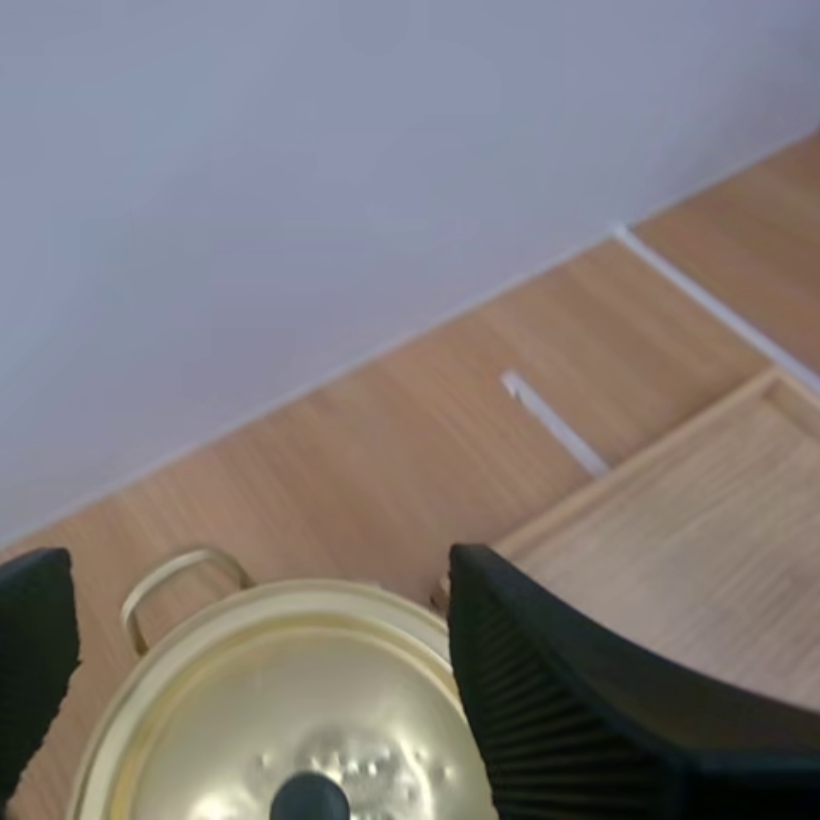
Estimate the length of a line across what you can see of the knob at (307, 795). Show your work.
True size ≈ 2.3 cm
Opposite edges: (275, 795), (345, 795)
Size in the image = 345 - 275 = 70 px
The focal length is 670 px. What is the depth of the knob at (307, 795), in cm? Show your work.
Distance from the camera = focal length * true size / size in the image = 670 * 2.3 / 70 = 22.0 cm
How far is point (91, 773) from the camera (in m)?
0.241
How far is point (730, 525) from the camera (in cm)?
36.3
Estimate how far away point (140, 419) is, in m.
0.349
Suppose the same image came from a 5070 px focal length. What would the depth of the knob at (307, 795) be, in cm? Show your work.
Distance from the camera = focal length * true size / size in the image = 5070 * 2.3 / 70 = 166.6 cm
